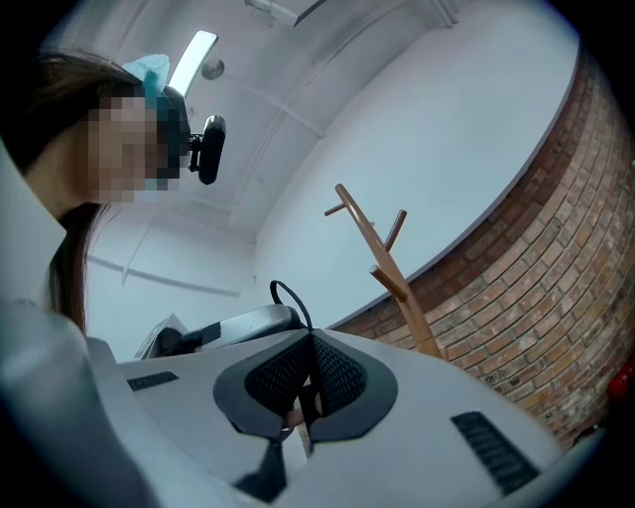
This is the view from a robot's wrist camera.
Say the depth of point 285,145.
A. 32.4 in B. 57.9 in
B. 57.9 in
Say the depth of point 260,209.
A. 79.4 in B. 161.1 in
A. 79.4 in
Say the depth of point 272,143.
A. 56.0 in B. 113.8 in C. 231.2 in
A. 56.0 in
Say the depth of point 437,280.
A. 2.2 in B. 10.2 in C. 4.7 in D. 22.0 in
D. 22.0 in
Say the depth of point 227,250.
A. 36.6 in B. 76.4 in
B. 76.4 in
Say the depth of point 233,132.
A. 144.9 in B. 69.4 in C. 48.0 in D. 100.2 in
C. 48.0 in
